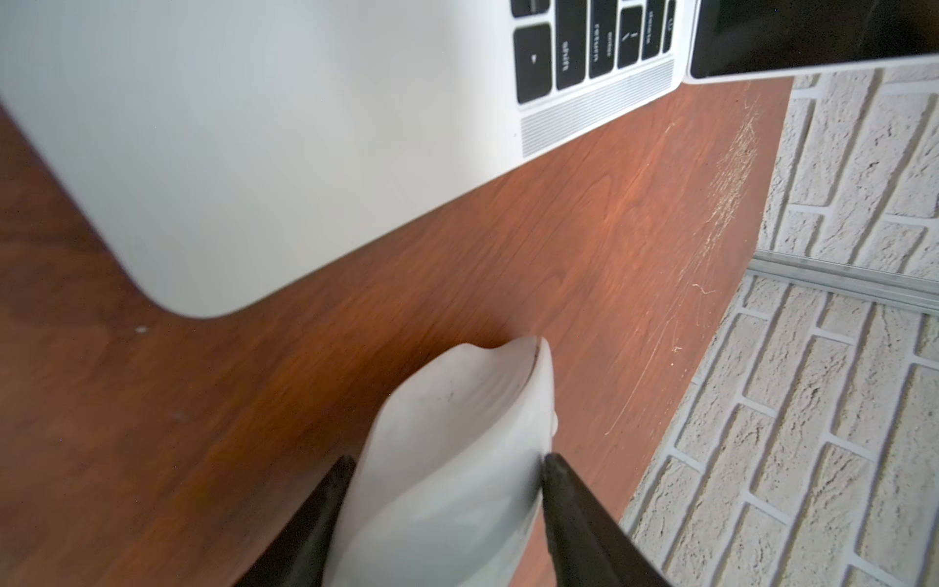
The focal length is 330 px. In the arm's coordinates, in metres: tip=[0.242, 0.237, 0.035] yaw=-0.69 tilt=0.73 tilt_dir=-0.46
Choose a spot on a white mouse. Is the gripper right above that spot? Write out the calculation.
White mouse: at (458, 406)
Where the gripper would land: (456, 475)
Offset right in the image ~ -0.001 m
Offset up in the image ~ 0.023 m
Image right, in the arm's axes = (cos(yaw), sin(yaw)) = (cos(-0.69), sin(-0.69)) = (0.771, -0.637)
Image up, in the arm's axes = (-sin(yaw), cos(yaw)) = (0.637, 0.771)
Move = offset right * image right + offset up * image up = -0.001 * (0.771, -0.637) + 0.023 * (0.637, 0.771) = (0.014, 0.018) m
Target = tip + move = (0.242, 0.237) + (0.014, 0.018) = (0.256, 0.255) m
Length of the move = sqrt(0.014**2 + 0.018**2) = 0.023 m
Lined up (within 0.02 m)? 0.023 >= 0.02, so no
